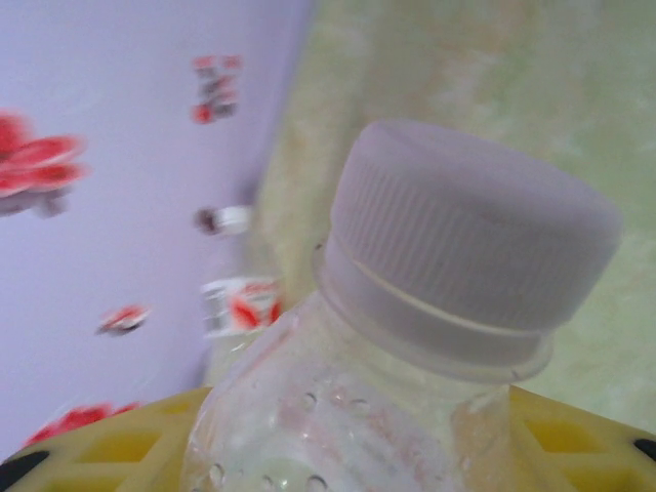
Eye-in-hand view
checking depth order, point (601,378) or point (134,461) nearer the camera?
[A] point (601,378)
[B] point (134,461)
B
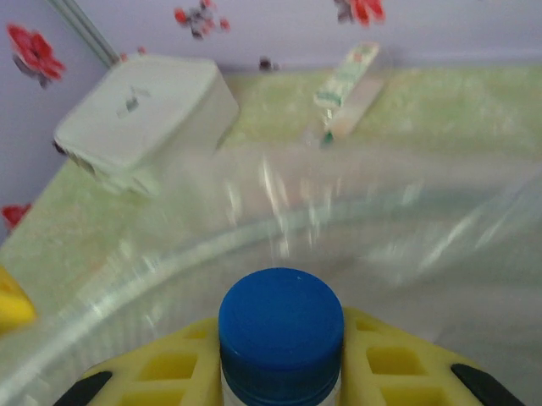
checking depth order, point (142,37) or point (451,331) nearer the camera?
[A] point (142,37)
[B] point (451,331)
B
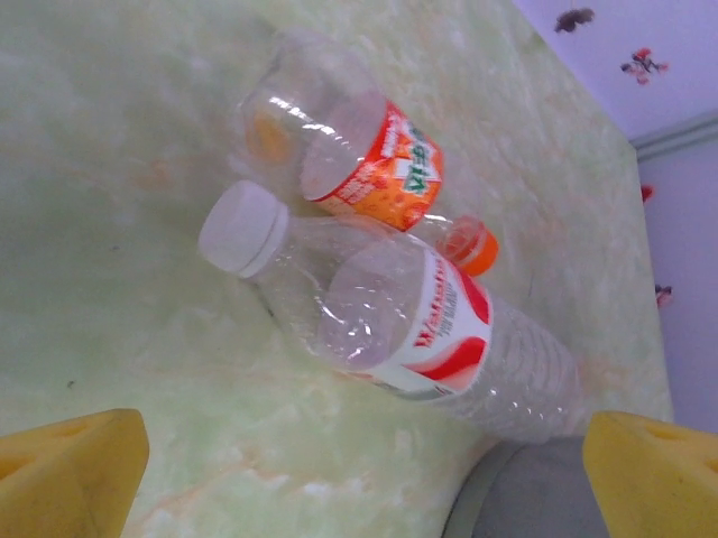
checking depth order, point (697,215) or point (255,270) nearer the camera?
[A] point (255,270)
[B] point (697,215)
A
